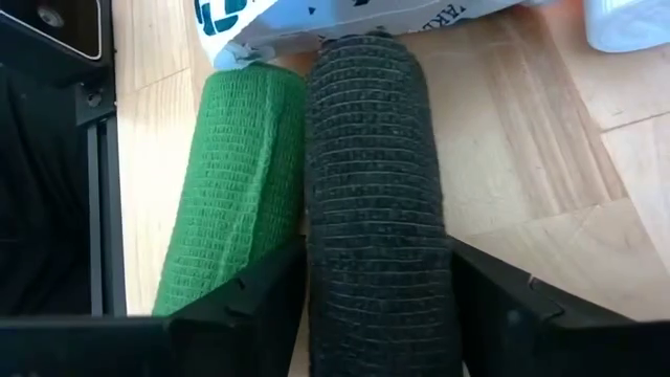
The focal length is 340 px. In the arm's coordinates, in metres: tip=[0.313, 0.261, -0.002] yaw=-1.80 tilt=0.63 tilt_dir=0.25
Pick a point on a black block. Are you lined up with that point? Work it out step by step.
Black block: at (372, 273)
Going straight down, the gripper lands at: (369, 247)
Offset right in the picture ≈ 0.007 m
Offset up in the picture ≈ -0.007 m
Picture right, in the arm's axes = (cos(yaw), sin(yaw)) = (cos(-1.80), sin(-1.80)) = (-0.227, -0.974)
Picture up, in the arm's axes = (-sin(yaw), cos(yaw)) = (0.974, -0.227)
Move = offset right × picture right + offset up × picture up = 0.007 × (-0.227, -0.974) + (-0.007) × (0.974, -0.227) = (-0.008, -0.005) m
Goal = tip + move = (0.313, 0.261) + (-0.008, -0.005) = (0.305, 0.256) m
Distance to move = √((-0.008)² + (-0.005)²) = 0.009 m
Lined up (within 0.02 m)? 0.009 < 0.02, so yes
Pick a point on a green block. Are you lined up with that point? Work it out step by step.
Green block: at (236, 178)
Going straight down, the gripper lands at: (369, 247)
Offset right in the picture ≈ -0.030 m
Offset up in the picture ≈ 0.019 m
Picture right, in the arm's axes = (cos(yaw), sin(yaw)) = (cos(-1.80), sin(-1.80)) = (-0.227, -0.974)
Picture up, in the arm's axes = (-sin(yaw), cos(yaw)) = (0.974, -0.227)
Move = offset right × picture right + offset up × picture up = -0.030 × (-0.227, -0.974) + 0.019 × (0.974, -0.227) = (0.025, 0.025) m
Goal = tip + move = (0.313, 0.261) + (0.025, 0.025) = (0.338, 0.286) m
Distance to move = √(0.025² + 0.025²) = 0.035 m
Lined up (within 0.02 m)? 0.035 ≥ 0.02, so no
